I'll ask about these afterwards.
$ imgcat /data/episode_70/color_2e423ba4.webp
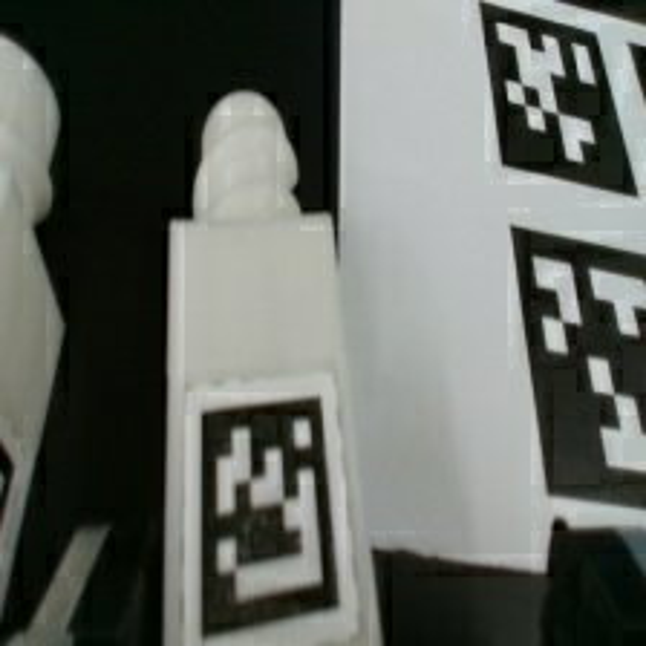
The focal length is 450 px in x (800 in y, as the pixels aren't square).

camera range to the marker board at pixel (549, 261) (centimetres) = 13.6
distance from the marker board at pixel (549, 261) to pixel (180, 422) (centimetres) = 11.2
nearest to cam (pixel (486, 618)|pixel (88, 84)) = pixel (486, 618)
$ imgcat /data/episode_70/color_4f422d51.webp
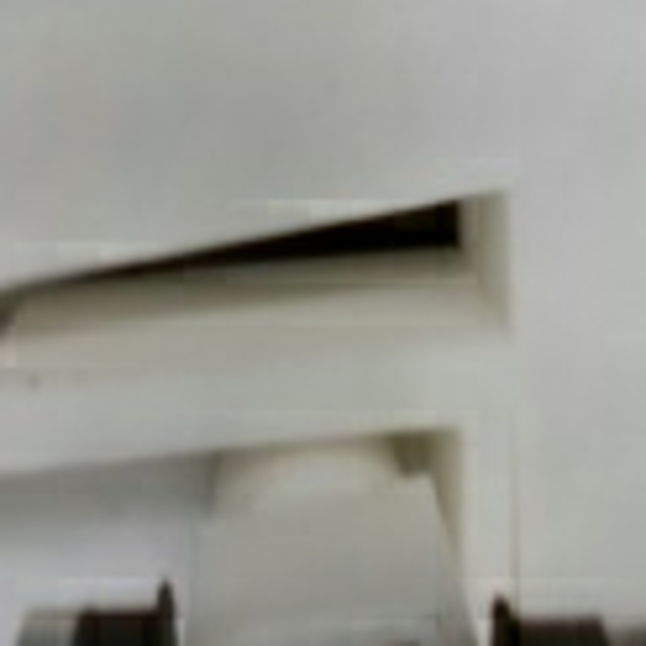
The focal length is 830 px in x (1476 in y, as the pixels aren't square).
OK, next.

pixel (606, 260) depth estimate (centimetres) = 11.5
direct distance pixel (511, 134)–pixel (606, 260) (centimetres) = 1.7
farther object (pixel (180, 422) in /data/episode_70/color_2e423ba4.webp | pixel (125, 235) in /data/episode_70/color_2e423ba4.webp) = pixel (125, 235) in /data/episode_70/color_2e423ba4.webp
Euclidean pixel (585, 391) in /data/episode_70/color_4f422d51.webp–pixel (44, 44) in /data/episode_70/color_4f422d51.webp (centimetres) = 7.7
